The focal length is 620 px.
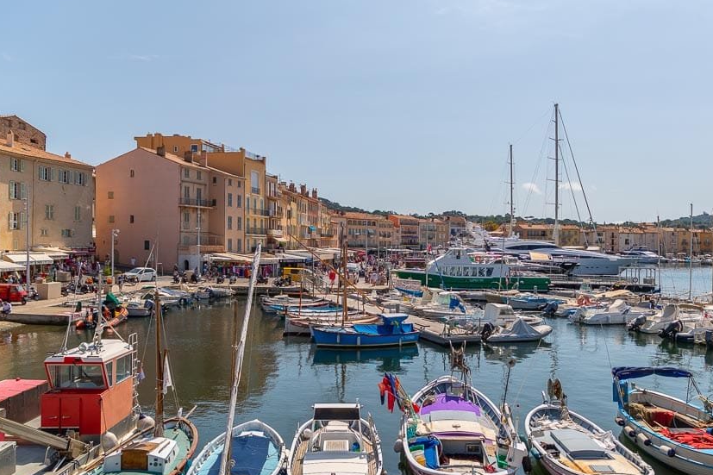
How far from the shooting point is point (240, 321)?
49.1 meters

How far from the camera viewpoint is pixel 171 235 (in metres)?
69.2

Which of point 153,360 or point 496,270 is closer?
point 153,360

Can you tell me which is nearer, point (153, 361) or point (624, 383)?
point (624, 383)

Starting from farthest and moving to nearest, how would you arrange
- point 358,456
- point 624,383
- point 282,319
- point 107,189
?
point 107,189 > point 282,319 > point 624,383 > point 358,456

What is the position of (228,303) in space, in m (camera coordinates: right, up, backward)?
(-11.79, -6.11, -57.99)

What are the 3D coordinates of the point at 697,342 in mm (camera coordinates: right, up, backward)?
(22716, -7017, -39942)

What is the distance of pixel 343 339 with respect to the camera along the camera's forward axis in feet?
123

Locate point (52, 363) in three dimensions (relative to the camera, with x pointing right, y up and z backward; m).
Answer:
(-7.10, -2.95, -14.80)

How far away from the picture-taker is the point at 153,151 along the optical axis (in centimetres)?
7124

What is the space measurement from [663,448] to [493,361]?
18.2 metres

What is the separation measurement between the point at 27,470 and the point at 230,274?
57.7 m

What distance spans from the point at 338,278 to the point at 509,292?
1837 cm

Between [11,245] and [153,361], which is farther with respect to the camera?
[11,245]

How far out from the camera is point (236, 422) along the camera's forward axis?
21.7 m

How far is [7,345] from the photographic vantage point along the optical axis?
118 feet

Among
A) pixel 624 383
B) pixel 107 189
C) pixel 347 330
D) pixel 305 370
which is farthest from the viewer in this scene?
pixel 107 189

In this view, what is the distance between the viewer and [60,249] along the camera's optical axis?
191ft

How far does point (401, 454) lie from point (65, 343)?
9618mm

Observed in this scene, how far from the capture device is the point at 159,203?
69.1m

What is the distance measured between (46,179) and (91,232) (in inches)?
318

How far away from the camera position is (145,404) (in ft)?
76.8

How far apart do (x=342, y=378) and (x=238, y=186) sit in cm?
5002
